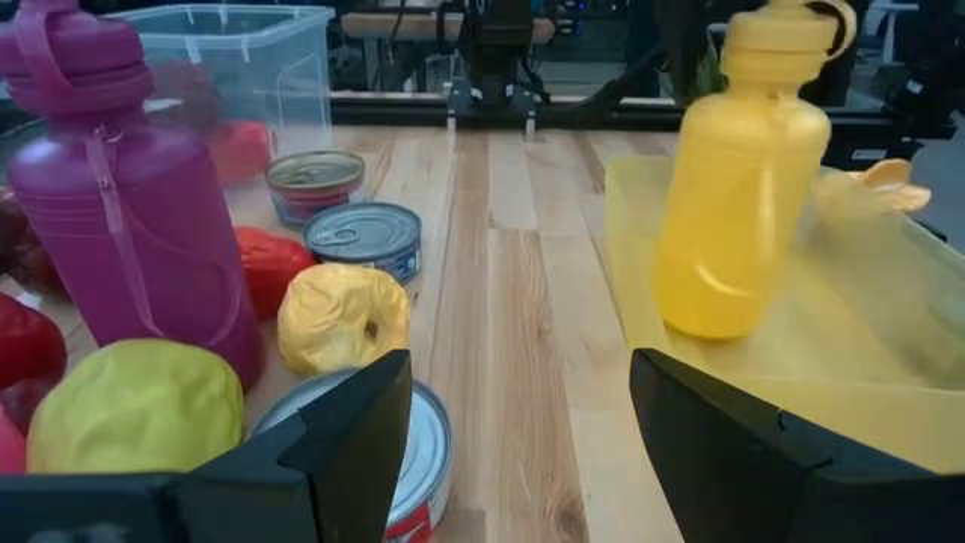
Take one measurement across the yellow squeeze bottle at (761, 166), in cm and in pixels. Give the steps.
Real span ≈ 6.8 cm
Edge pixels: (678, 146), (813, 179)
Apparent span = √((813 − 678)² + (179 − 146)²) = 139 px
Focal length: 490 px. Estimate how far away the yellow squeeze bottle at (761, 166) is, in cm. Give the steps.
Depth = focal length × real span ÷ apparent span = 490 × 6.8 ÷ 139 = 24.0 cm
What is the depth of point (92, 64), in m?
0.17
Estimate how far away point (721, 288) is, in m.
0.28
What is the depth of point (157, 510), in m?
0.04
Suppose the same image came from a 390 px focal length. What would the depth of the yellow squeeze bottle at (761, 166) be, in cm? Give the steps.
Depth = focal length × real span ÷ apparent span = 390 × 6.8 ÷ 139 = 19.1 cm
